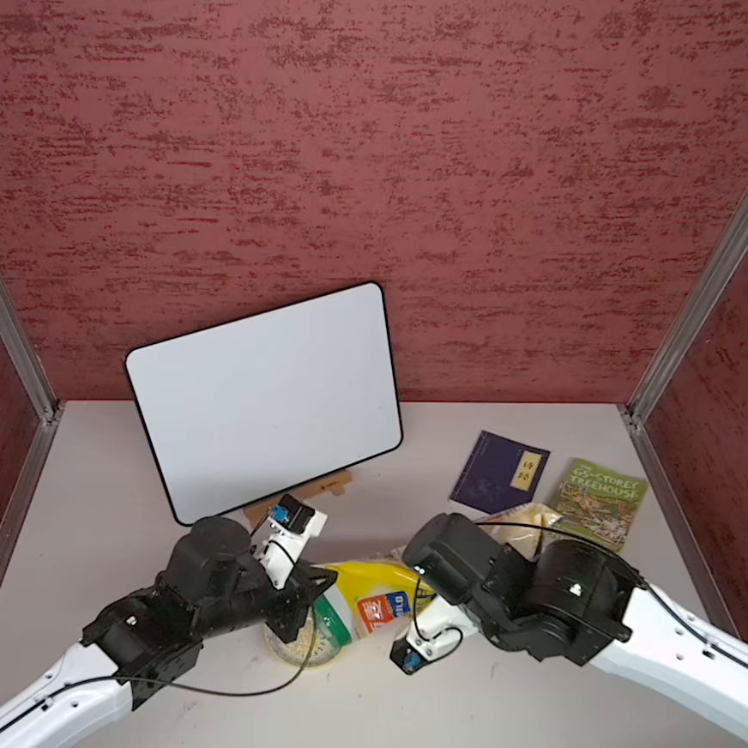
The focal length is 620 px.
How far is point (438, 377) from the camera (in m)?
1.220
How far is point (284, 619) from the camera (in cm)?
64.8
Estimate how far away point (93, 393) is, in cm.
126.1
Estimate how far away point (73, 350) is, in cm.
117.2
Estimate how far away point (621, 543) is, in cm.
99.8
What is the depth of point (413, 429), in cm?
119.5
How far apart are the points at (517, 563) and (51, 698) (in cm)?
38.8
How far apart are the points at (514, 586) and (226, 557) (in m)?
0.247
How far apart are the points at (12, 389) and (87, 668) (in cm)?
81.7
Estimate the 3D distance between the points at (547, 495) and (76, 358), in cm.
90.7
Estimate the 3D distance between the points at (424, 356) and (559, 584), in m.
0.777
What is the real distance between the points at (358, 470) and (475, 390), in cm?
32.4
